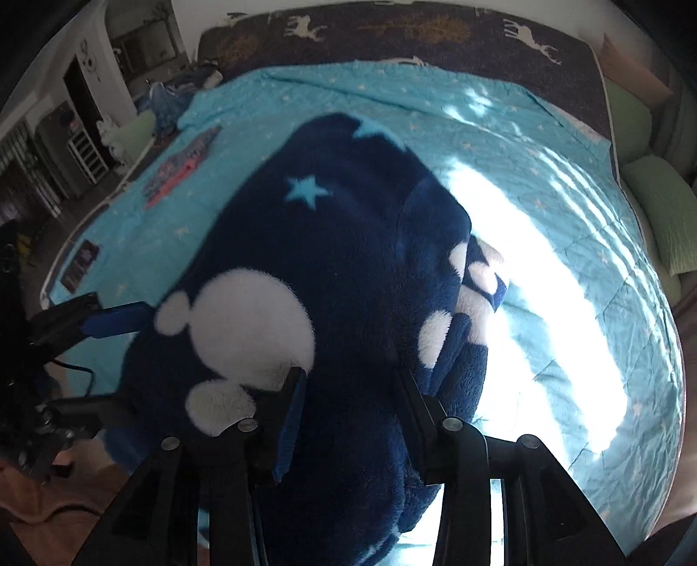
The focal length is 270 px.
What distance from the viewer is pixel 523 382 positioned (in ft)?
0.584

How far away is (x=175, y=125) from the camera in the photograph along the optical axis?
0.776m

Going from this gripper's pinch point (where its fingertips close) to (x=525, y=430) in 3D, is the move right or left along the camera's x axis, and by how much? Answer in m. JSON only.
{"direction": "right", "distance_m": 0.134}

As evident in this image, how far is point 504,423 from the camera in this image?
0.165 m

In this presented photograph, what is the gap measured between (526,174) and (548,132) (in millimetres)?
466

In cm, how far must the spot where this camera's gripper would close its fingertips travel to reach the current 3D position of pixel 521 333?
16.1

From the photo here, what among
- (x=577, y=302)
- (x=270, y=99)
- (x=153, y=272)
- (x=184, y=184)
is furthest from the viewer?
(x=270, y=99)

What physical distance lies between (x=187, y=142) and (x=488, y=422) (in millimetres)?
1111

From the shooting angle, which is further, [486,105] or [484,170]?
[486,105]

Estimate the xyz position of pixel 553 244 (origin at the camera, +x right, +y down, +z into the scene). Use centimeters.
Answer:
(24.6, -7.5, 25.1)

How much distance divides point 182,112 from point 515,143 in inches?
48.22

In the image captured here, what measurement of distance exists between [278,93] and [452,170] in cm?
75.9

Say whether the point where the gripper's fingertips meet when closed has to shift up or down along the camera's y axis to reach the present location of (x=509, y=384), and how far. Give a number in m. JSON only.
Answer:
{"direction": "down", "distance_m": 0.025}

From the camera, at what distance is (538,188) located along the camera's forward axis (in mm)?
313

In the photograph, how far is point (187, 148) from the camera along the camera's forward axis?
498mm

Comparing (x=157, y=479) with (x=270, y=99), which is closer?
(x=157, y=479)

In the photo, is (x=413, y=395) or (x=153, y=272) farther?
(x=153, y=272)

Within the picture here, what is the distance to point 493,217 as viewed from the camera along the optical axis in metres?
0.267

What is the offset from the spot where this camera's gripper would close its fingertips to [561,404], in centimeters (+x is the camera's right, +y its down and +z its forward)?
(18.1, 4.8, 3.8)

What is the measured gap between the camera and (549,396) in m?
0.171

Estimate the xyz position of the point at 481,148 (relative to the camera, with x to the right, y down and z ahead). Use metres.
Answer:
(0.220, -0.264, 0.358)

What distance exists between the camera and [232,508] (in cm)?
4.4

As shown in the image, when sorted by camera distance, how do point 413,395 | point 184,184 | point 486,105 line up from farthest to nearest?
point 486,105, point 184,184, point 413,395

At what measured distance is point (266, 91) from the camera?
706 mm

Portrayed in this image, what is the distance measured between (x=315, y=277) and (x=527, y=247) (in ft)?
0.812

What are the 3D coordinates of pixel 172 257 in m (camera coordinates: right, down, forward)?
(-0.218, -0.060, 0.275)

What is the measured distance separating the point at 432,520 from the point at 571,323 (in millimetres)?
220
